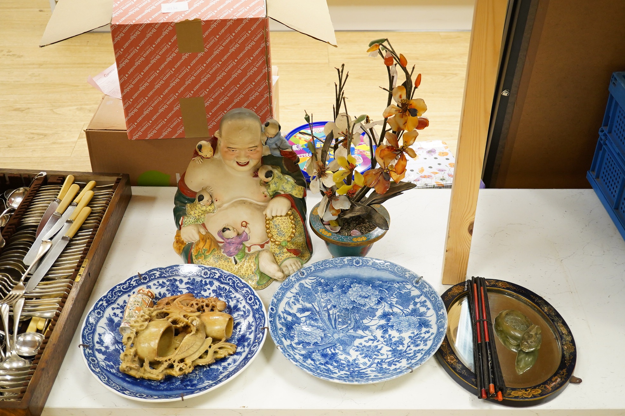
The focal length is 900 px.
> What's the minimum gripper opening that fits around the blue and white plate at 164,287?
Roughly 0.3 m.
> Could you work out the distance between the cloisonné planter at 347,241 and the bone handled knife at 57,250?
Roughly 0.5 m.
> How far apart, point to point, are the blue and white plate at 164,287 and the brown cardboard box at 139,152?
Roughly 0.3 m.
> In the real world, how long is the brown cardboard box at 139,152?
Roughly 0.4 m.
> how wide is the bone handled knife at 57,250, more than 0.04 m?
No.
